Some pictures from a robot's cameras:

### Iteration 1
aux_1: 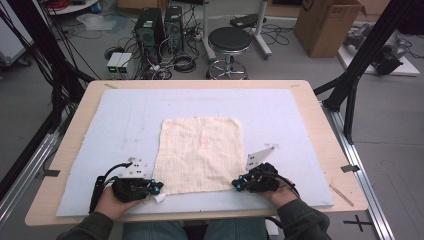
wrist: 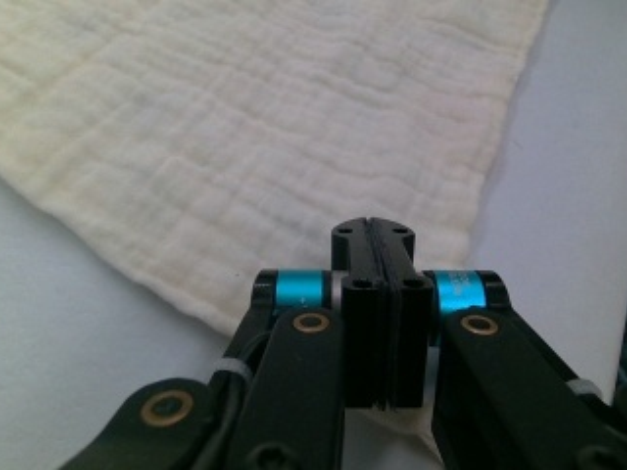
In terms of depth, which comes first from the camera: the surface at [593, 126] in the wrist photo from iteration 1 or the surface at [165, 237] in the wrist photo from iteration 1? The surface at [165, 237] in the wrist photo from iteration 1
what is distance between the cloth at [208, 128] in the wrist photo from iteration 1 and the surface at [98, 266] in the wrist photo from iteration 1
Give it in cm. 5.4 centimetres

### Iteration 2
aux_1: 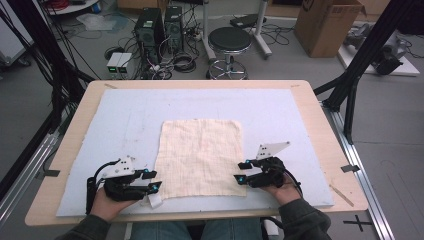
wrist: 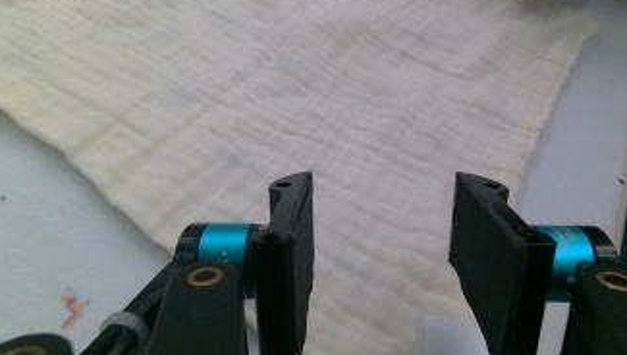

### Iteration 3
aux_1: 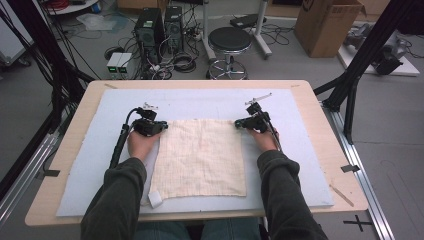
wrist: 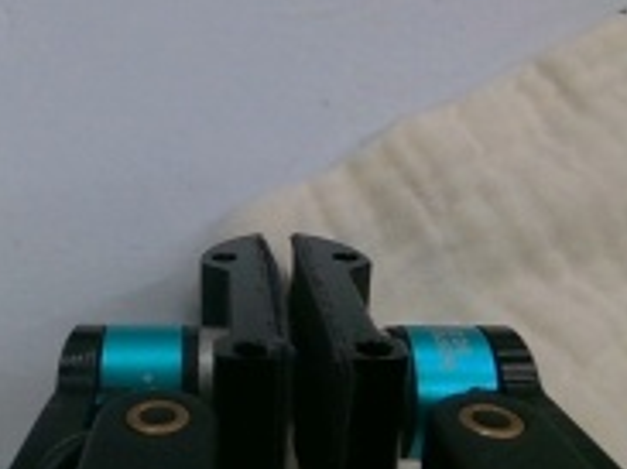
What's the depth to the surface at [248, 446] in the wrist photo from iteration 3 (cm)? 7.4 centimetres
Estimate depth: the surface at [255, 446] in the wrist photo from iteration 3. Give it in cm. 7.4 centimetres
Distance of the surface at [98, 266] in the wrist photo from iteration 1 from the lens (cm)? 11.3 centimetres
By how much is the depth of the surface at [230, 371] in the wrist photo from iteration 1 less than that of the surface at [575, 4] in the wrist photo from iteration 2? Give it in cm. 22.8 centimetres
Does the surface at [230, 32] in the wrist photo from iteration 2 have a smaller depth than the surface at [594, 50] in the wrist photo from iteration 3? No
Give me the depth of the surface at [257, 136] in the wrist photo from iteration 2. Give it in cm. 18.3 centimetres
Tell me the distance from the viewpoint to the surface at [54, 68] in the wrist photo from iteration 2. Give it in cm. 20.1 centimetres
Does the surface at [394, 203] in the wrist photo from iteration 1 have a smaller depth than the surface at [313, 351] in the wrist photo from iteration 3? No
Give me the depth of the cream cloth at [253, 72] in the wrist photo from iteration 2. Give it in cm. 21.1 centimetres
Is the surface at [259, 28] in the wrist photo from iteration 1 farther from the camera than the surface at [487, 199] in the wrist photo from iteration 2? Yes
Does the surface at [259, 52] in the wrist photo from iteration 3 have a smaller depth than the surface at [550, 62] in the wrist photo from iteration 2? Yes
